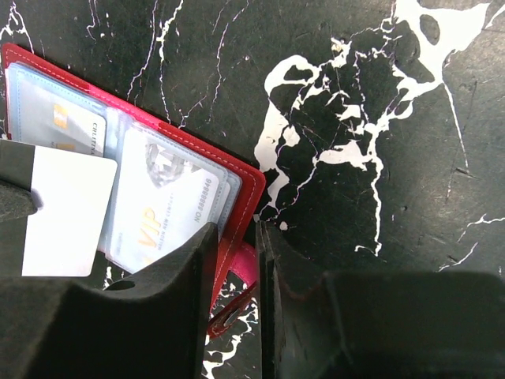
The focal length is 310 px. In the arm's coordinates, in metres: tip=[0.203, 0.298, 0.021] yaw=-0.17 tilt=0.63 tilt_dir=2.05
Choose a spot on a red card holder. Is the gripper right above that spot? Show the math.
Red card holder: pixel (253, 179)
Spot straight below the gripper: (236, 227)
Gap right in the picture ≈ 0.008 m
Gap up in the picture ≈ 0.025 m
Picture right, in the arm's axes = (cos(yaw), sin(yaw)) = (cos(-0.17), sin(-0.17)) = (0.986, -0.169)
Picture up, in the arm's axes = (-sin(yaw), cos(yaw)) = (0.169, 0.986)
Move = gap right * picture right + gap up * picture up = 0.008 * (0.986, -0.169) + 0.025 * (0.169, 0.986) = (0.012, 0.023) m
Target = tip + move = (0.203, 0.298) + (0.012, 0.023) = (0.215, 0.321) m
Length of the move = sqrt(0.012^2 + 0.023^2) = 0.026 m
Lined up (within 0.02 m)? 0.026 >= 0.02, so no
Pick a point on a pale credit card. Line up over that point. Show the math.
Pale credit card: pixel (167, 193)
Spot straight below the gripper: (236, 227)
Gap right in the picture ≈ -0.036 m
Gap up in the picture ≈ 0.013 m
Picture right, in the arm's axes = (cos(yaw), sin(yaw)) = (cos(-0.17), sin(-0.17)) = (0.986, -0.169)
Picture up, in the arm's axes = (-sin(yaw), cos(yaw)) = (0.169, 0.986)
Move = gap right * picture right + gap up * picture up = -0.036 * (0.986, -0.169) + 0.013 * (0.169, 0.986) = (-0.033, 0.019) m
Target = tip + move = (0.203, 0.298) + (-0.033, 0.019) = (0.170, 0.317) m
Length of the move = sqrt((-0.033)^2 + 0.019^2) = 0.038 m
Lined up before moving (within 0.02 m)? 0.038 >= 0.02, so no
